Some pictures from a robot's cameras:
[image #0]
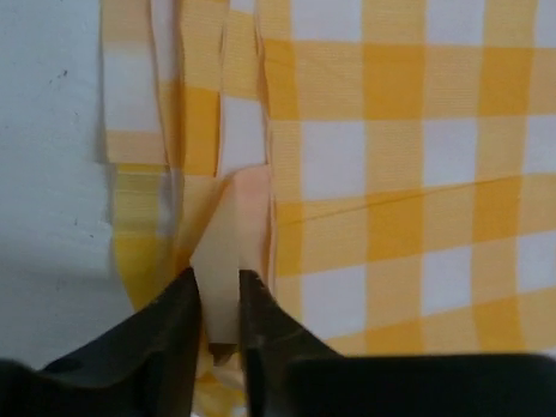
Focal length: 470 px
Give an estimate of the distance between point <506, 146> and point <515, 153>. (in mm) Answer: about 6 millimetres
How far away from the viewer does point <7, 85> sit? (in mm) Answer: about 121 millimetres
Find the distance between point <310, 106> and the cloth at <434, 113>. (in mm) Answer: about 51 millimetres
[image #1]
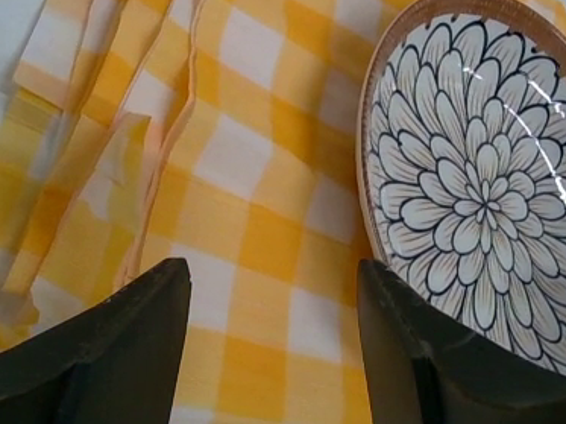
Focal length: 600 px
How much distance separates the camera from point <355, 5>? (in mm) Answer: about 274 millimetres
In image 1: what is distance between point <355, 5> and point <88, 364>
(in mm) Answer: about 231 millimetres
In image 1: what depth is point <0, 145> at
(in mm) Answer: about 185 millimetres
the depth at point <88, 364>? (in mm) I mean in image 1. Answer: about 84 millimetres
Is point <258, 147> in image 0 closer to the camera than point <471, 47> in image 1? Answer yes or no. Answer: yes
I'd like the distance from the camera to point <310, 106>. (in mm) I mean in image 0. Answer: about 154 millimetres
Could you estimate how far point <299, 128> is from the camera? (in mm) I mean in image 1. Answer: about 241 millimetres
